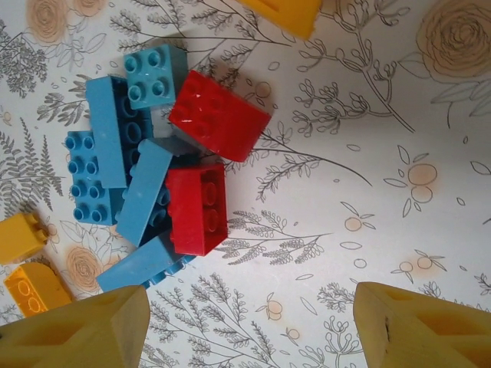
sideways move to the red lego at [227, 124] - Left 0.4 in.
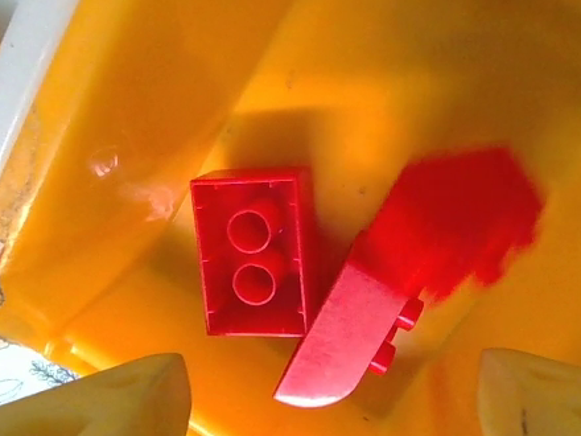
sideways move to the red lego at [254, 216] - Left 0.9 in.
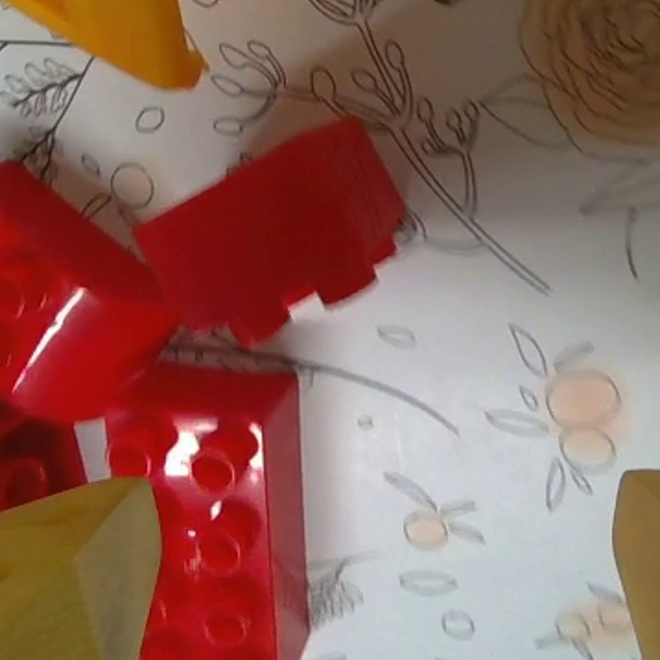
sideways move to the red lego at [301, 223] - Left 0.5 in.
